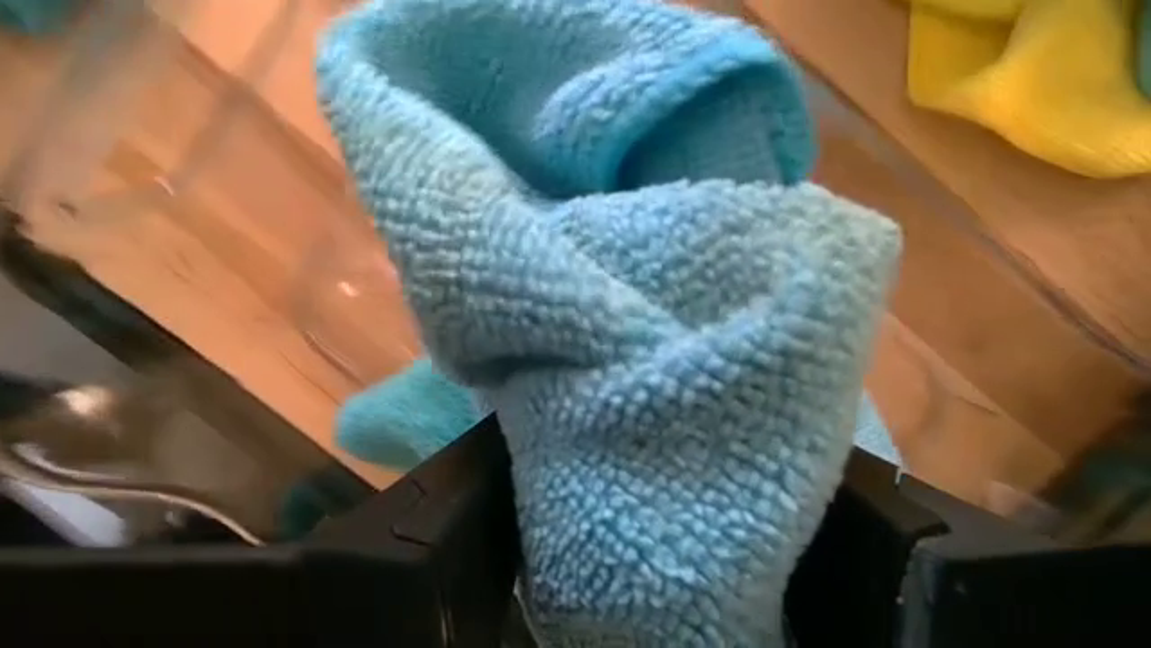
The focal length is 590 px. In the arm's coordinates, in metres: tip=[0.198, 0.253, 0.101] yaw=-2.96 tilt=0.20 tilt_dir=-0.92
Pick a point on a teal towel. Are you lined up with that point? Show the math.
Teal towel: at (612, 270)
Spot straight below the gripper: (644, 423)
Gap right in the picture ≈ -0.004 m
Gap up in the picture ≈ 0.031 m
Picture right, in the arm's axes = (cos(yaw), sin(yaw)) = (cos(-2.96), sin(-2.96)) = (-0.984, -0.181)
Picture up, in the arm's axes = (-sin(yaw), cos(yaw)) = (0.181, -0.984)
Move = gap right · picture right + gap up · picture up = -0.004 · (-0.984, -0.181) + 0.031 · (0.181, -0.984) = (0.010, -0.030) m
New position = tip + move = (0.198, 0.253) + (0.010, -0.030) = (0.208, 0.223) m
Length of the move = √(0.010² + (-0.030)²) = 0.032 m
Lined up (within 0.02 m)? 0.032 ≥ 0.02, so no
